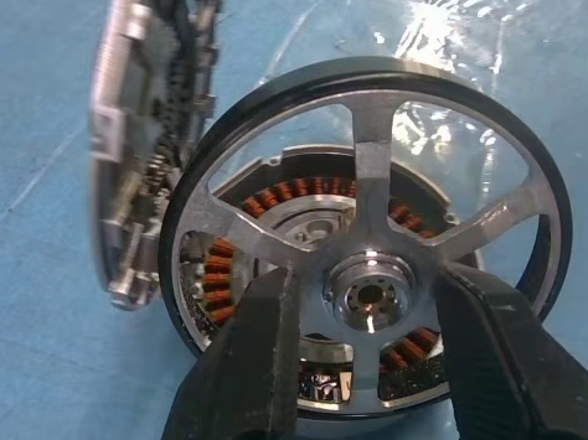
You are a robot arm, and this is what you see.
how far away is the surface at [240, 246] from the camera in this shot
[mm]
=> 99 millimetres from the camera.
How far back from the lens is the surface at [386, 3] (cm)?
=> It's 27.8 centimetres away.
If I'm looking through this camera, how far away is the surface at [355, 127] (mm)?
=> Around 88 millimetres.
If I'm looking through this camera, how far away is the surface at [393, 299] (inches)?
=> It's roughly 3.8 inches from the lens.
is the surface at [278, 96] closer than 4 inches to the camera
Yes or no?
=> yes
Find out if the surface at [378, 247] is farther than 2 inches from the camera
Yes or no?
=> yes
